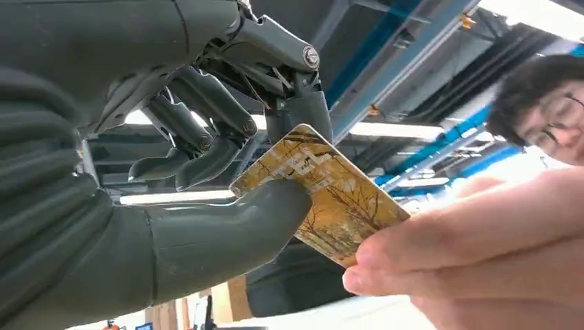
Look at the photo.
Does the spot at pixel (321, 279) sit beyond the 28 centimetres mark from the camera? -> yes
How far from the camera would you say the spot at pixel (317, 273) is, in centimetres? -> approx. 57.5 centimetres
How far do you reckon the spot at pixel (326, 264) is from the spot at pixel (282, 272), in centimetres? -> approx. 8.8 centimetres
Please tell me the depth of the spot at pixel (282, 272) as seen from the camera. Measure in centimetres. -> approx. 58.1 centimetres
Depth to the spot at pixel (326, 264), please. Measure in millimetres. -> approx. 580 millimetres
